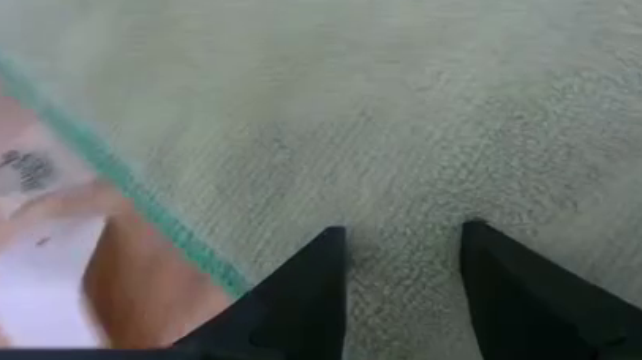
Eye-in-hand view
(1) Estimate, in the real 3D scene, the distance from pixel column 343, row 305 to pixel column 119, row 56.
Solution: 3 inches
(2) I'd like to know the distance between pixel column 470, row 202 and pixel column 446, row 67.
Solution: ~1 inch
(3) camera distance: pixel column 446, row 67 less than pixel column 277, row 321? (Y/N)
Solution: N
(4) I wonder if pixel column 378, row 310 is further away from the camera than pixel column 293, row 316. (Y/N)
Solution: Y
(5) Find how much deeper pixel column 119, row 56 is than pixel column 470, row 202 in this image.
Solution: Roughly 1 inch.
